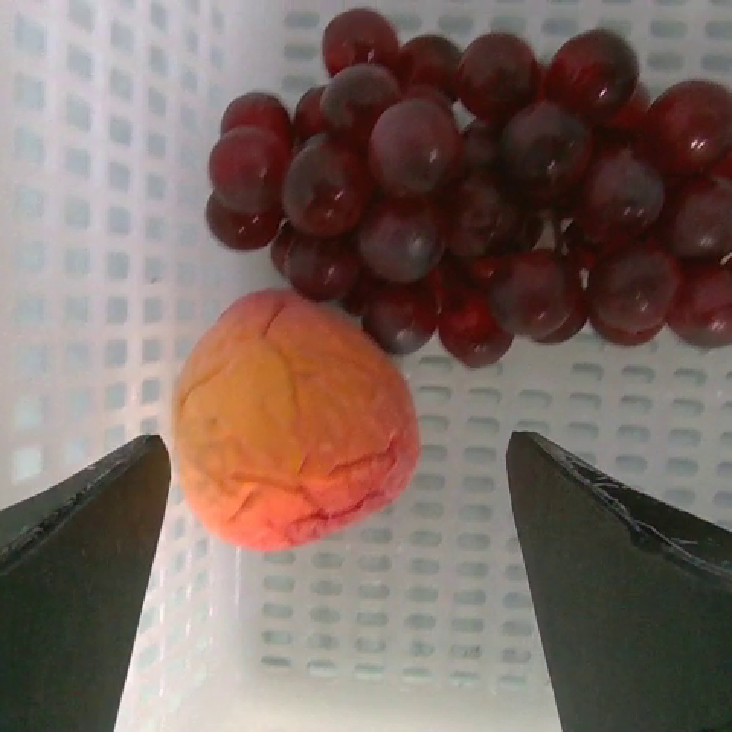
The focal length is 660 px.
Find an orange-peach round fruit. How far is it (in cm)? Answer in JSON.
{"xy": [296, 427], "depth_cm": 14.9}
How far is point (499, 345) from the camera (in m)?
0.170
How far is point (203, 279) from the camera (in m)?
0.192
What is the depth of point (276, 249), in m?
0.190
